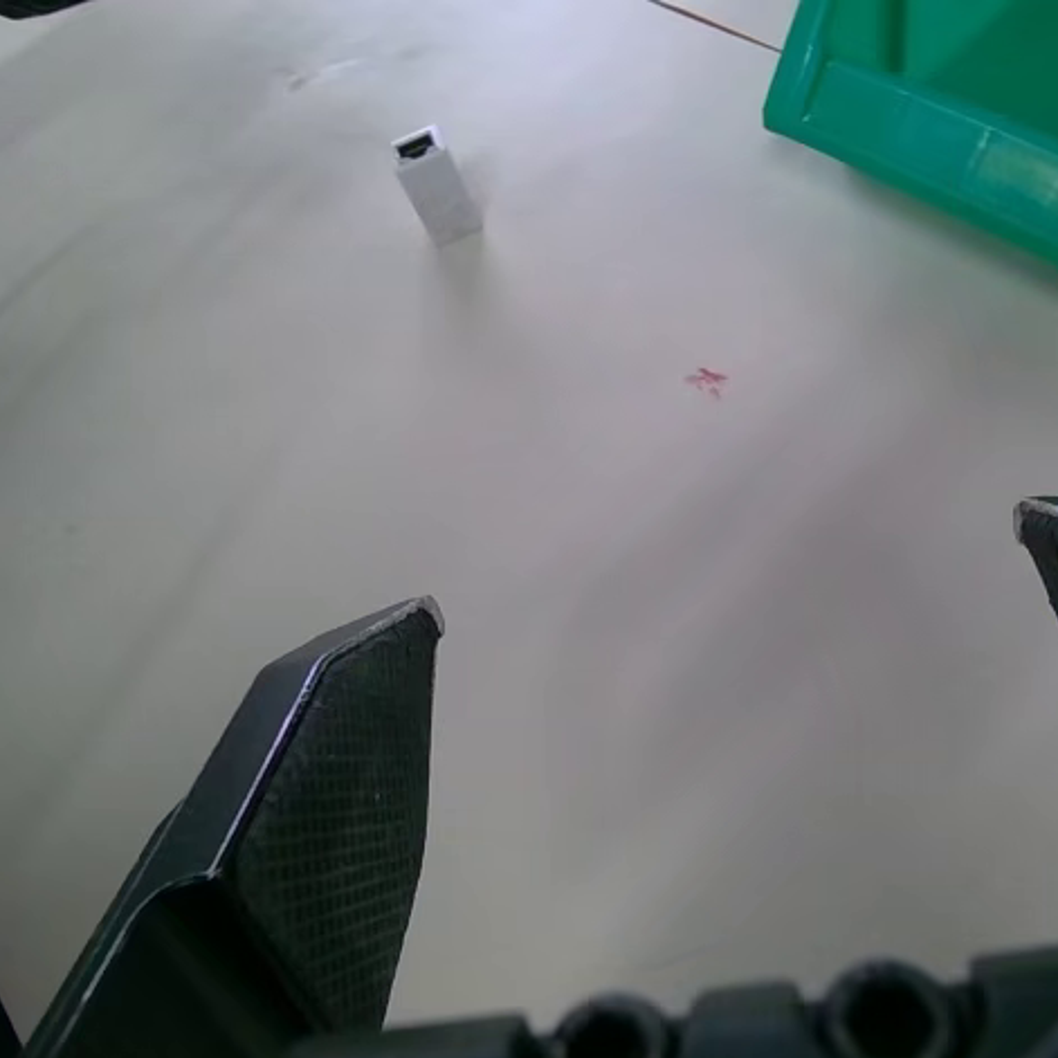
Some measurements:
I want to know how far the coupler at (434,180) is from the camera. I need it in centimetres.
30.0

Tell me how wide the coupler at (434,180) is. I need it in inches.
0.8

